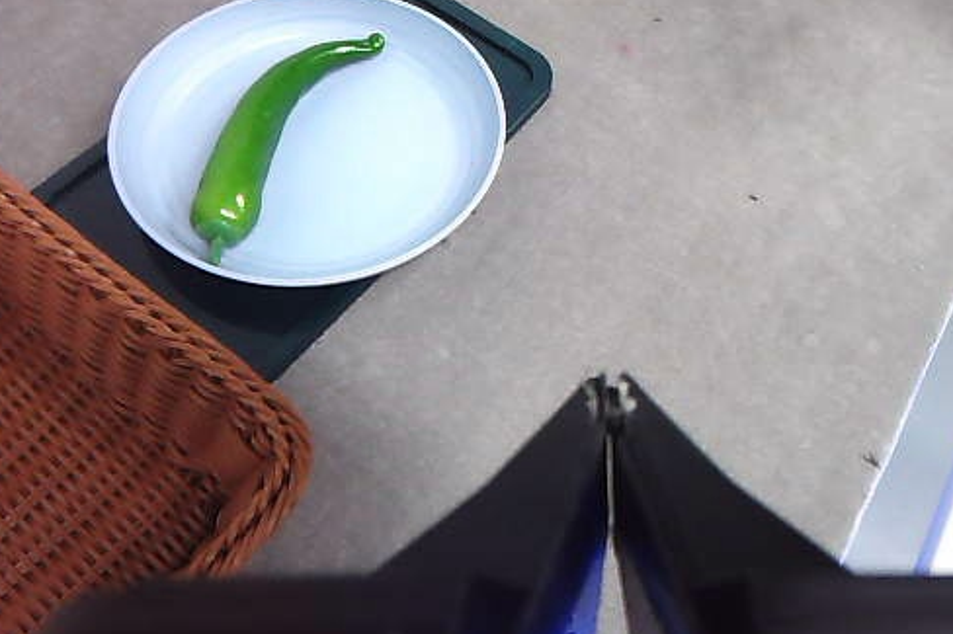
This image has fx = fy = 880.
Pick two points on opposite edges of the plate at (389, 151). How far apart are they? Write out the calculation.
Actual span ≈ 19.8 cm
Opposite edges: (110, 137), (504, 137)
Span in the image = 504 - 110 = 394 px
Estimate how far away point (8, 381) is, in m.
0.394
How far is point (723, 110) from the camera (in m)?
0.552
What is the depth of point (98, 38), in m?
0.517
